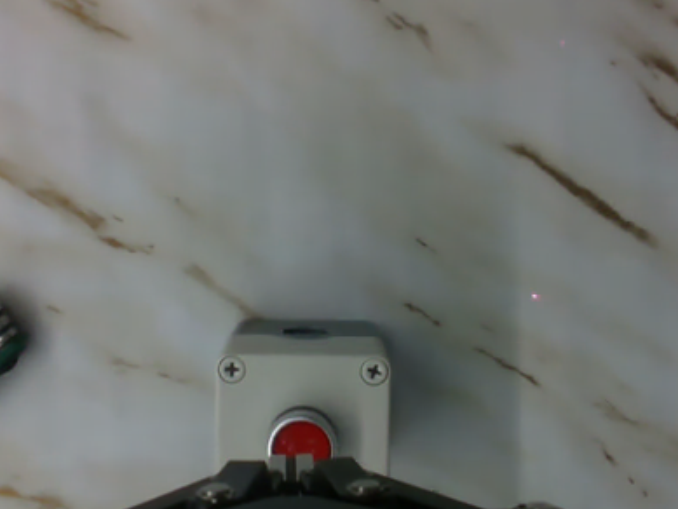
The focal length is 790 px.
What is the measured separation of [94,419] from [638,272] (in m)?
0.288

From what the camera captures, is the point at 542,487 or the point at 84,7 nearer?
the point at 84,7

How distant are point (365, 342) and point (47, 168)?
183 mm

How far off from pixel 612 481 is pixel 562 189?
15.4cm

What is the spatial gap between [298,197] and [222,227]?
0.042 metres

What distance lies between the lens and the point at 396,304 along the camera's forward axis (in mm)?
404

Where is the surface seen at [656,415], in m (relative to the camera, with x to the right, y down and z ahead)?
(0.162, 0.083, 0.413)

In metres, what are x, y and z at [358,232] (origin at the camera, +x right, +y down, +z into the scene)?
(0.010, -0.011, 0.400)

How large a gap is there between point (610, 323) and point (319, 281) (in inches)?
5.89

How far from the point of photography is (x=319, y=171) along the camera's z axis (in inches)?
15.60

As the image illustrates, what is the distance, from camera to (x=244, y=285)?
40.0cm

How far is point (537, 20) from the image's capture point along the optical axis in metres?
0.392

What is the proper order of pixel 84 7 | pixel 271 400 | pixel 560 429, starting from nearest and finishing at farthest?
pixel 271 400, pixel 84 7, pixel 560 429

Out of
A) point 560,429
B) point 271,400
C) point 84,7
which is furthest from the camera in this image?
point 560,429

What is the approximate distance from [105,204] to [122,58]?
0.073 metres

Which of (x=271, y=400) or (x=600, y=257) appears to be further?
(x=600, y=257)

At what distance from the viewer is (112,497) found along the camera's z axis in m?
0.409

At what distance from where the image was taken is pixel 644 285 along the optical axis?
407mm

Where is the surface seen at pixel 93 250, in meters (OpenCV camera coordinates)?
(-0.125, -0.002, 0.396)

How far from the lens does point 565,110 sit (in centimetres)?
39.7

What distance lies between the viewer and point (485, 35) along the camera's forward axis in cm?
39.2

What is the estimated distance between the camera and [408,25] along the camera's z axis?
39.1 centimetres
